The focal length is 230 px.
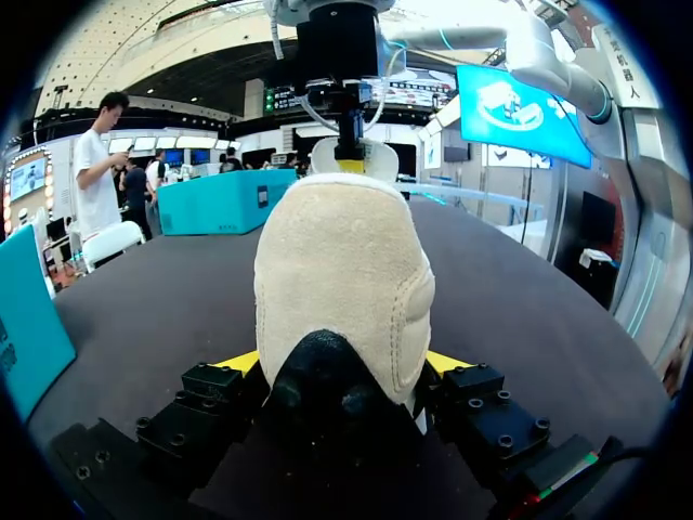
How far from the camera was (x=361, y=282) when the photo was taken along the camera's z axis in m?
0.07

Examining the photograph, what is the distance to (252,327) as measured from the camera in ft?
0.60

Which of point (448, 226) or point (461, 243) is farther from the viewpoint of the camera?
point (448, 226)

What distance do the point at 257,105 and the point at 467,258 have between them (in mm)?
8044

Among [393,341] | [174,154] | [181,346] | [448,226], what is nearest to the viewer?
[393,341]

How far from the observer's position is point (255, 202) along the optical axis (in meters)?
0.50

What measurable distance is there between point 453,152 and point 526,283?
6.26 meters

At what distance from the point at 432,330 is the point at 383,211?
0.15 metres

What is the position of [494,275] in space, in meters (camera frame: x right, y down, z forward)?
(0.213, 0.015, 0.276)

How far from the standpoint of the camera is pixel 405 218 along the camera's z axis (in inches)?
2.82

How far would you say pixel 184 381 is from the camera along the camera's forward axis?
0.201 ft

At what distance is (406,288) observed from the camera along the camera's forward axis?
6.9 centimetres

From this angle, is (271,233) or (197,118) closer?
(271,233)

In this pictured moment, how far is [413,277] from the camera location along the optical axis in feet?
0.23

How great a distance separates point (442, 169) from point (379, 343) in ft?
22.34

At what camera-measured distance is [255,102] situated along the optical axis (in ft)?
18.55

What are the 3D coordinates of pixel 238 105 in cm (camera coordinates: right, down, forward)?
(-348.8, -526.9, 560.8)

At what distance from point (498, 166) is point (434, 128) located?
298.7 cm

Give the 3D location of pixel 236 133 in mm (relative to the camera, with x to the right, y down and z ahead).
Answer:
(-3568, -4350, 6064)

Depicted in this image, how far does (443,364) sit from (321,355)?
58mm

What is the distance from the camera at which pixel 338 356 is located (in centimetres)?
6.3

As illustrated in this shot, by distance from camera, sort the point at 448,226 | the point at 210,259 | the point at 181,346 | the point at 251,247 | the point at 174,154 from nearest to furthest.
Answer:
1. the point at 181,346
2. the point at 210,259
3. the point at 251,247
4. the point at 448,226
5. the point at 174,154

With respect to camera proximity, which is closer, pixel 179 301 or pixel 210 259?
pixel 179 301
